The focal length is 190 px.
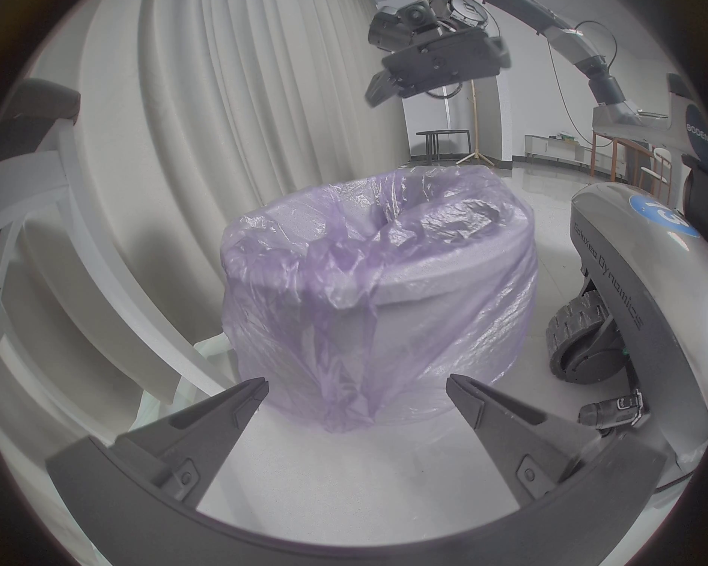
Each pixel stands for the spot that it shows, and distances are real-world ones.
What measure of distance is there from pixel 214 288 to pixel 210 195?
20.2 cm

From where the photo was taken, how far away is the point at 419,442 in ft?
0.611

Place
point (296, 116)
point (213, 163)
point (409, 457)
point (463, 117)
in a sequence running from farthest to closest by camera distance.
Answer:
point (463, 117), point (296, 116), point (213, 163), point (409, 457)

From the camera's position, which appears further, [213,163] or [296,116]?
[296,116]

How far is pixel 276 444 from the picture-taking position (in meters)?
0.207

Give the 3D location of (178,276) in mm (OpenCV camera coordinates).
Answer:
(-328, -13, 289)

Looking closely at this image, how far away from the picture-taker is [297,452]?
7.75 inches

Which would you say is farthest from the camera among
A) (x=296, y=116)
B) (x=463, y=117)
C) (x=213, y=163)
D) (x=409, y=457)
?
(x=463, y=117)

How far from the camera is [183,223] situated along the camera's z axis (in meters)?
0.264

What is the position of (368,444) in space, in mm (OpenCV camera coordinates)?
(18, 198, 197)

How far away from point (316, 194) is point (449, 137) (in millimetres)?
2764

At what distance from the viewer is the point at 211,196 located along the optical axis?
0.343 metres

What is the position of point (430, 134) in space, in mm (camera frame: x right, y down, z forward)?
(863, -1669, 1788)

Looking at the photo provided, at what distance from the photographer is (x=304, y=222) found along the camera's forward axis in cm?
21.5

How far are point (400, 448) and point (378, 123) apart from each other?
1.671 m

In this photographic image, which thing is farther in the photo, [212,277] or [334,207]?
[212,277]

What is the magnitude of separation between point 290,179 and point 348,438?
636 mm

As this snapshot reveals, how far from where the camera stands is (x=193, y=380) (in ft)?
0.536

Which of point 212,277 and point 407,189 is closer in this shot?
point 407,189

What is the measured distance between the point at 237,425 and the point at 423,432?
8.87 inches

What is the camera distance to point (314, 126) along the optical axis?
612 millimetres

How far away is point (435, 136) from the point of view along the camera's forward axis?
189.1cm

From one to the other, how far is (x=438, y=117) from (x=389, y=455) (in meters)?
3.096
